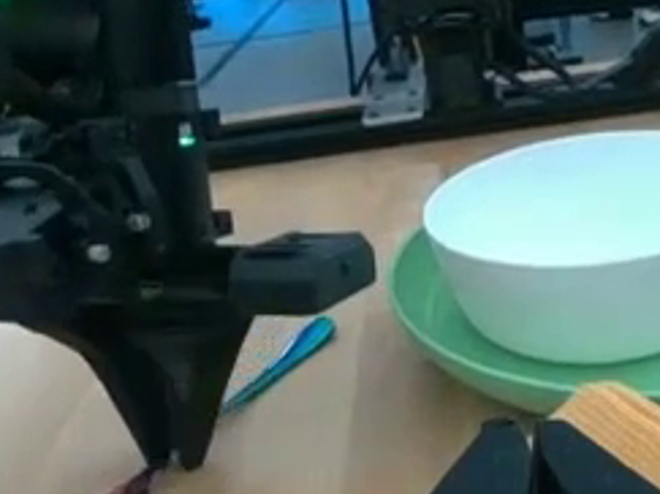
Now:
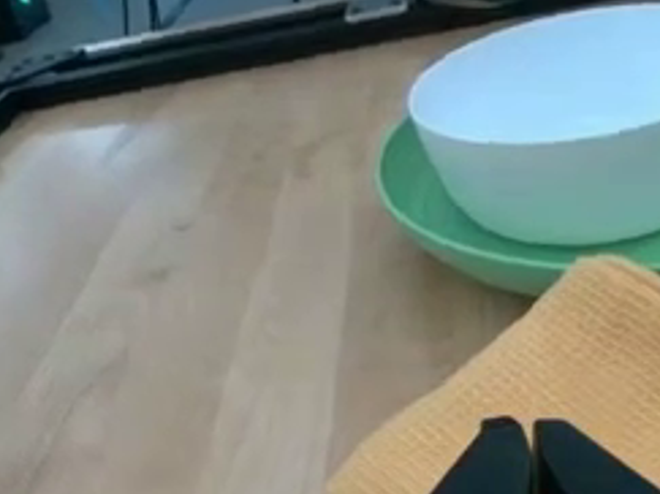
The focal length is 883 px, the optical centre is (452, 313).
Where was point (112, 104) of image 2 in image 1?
hidden
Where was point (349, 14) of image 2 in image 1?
[365, 118]
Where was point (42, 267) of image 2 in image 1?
[54, 355]
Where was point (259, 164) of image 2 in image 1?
hidden
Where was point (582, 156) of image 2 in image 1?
[590, 282]
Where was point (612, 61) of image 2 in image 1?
[620, 184]
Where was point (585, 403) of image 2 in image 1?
out of view
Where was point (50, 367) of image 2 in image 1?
[57, 459]
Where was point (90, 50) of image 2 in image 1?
hidden
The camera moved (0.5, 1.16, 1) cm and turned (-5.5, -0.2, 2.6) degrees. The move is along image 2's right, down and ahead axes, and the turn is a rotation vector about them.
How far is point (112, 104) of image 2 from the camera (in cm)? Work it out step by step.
In image 1: hidden, so can't triangulate
Estimated depth ≈ 69.5 cm
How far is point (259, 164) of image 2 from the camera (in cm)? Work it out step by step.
In image 1: hidden, so can't triangulate
Estimated depth ≈ 53.9 cm
